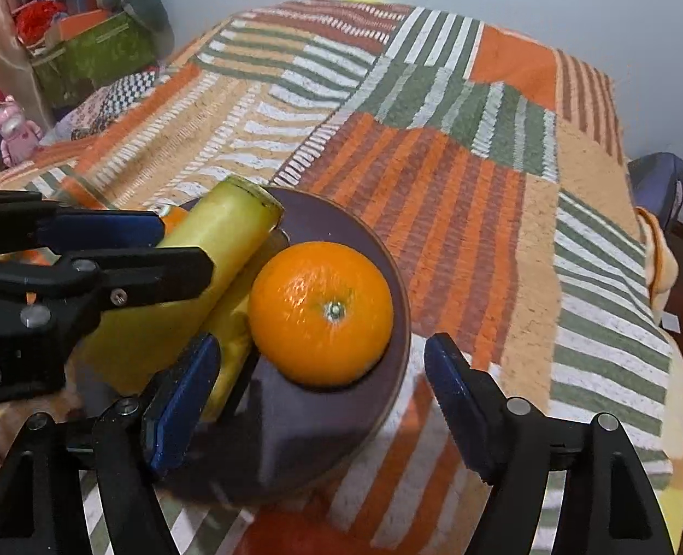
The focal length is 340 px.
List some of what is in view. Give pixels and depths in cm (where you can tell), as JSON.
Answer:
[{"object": "stalk", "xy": [226, 225], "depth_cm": 13.7}, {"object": "pink toy", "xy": [16, 130]}]

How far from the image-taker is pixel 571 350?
6.70 inches

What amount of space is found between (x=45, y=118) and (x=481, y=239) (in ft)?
5.973

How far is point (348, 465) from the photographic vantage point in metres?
0.139

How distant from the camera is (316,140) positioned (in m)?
0.261

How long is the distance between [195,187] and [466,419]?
24.1cm

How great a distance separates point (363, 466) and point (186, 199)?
0.216 m

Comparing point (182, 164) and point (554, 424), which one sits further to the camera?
point (182, 164)

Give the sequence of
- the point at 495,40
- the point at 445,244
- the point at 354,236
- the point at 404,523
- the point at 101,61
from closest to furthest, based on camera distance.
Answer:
1. the point at 404,523
2. the point at 354,236
3. the point at 445,244
4. the point at 495,40
5. the point at 101,61

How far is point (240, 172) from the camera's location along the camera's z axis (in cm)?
24.9

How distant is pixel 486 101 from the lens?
0.943ft

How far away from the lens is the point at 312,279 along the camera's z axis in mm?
136

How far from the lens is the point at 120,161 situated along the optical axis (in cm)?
24.1

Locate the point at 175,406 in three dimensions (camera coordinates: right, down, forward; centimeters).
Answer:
(-4.2, 3.4, 7.6)

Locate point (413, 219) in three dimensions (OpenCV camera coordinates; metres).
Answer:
(0.050, -0.040, 0.228)

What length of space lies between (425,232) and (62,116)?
5.457 feet

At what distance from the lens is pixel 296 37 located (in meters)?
0.320

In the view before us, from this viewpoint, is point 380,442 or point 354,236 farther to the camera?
point 354,236
